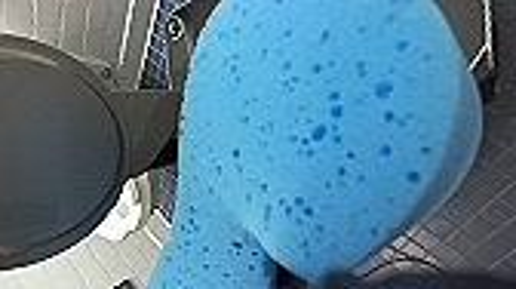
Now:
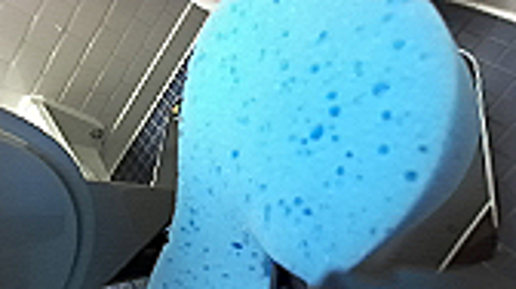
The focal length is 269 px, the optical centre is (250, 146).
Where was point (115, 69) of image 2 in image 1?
[99, 0]
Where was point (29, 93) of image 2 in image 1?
hidden
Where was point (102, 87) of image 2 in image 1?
[94, 24]
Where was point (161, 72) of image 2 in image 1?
out of view
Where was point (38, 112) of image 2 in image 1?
hidden
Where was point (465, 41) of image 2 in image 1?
out of view
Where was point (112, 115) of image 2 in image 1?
[114, 52]
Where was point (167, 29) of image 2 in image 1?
out of view
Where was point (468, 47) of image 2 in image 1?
out of view
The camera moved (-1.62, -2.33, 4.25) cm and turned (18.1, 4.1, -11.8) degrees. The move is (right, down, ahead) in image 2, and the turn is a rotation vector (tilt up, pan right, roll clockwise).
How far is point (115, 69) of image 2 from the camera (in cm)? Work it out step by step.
Match in image 1: (99, 0)
Lens distortion: small
With the camera's turn undone = (99, 0) rotated by (-18.1, -4.1, 11.8) degrees = (116, 67)
Shift in y = 67 - 69 = -2 px, too small to triangulate
Estimated depth ~ 110.3 cm
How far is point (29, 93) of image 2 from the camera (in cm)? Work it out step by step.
Match in image 1: hidden, so can't triangulate
Estimated depth ~ 95.1 cm
